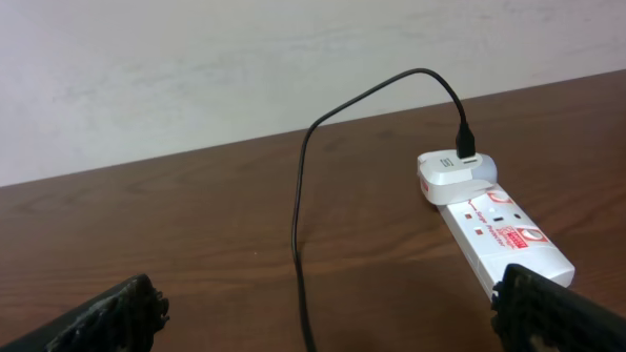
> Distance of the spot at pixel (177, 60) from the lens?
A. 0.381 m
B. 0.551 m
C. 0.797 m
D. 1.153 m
B
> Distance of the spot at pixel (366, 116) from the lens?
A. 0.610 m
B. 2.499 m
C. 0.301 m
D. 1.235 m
A
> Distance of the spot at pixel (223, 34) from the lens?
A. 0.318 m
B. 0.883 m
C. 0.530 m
C
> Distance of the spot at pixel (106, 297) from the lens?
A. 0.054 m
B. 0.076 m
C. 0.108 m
B
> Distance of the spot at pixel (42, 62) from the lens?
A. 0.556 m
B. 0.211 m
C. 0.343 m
A
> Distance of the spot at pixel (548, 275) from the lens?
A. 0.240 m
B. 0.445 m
A
